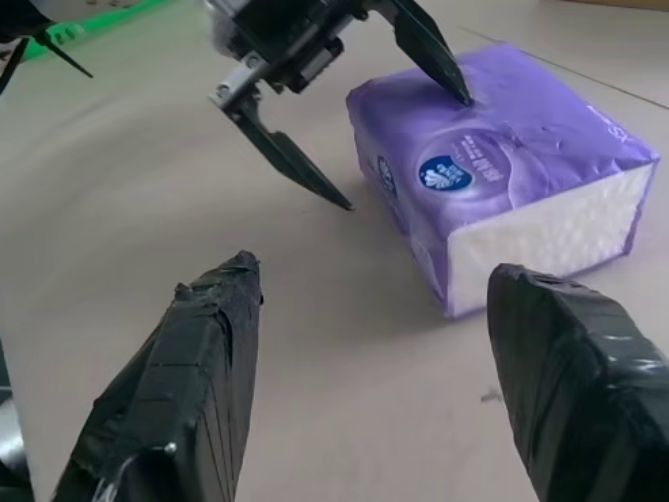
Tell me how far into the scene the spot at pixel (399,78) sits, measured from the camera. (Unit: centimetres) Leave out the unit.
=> 27.2
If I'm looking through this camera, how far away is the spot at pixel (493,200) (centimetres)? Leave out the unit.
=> 20.4
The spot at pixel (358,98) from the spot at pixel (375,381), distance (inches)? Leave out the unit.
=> 5.5
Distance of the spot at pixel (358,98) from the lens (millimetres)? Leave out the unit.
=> 270
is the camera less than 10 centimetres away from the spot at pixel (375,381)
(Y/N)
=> N
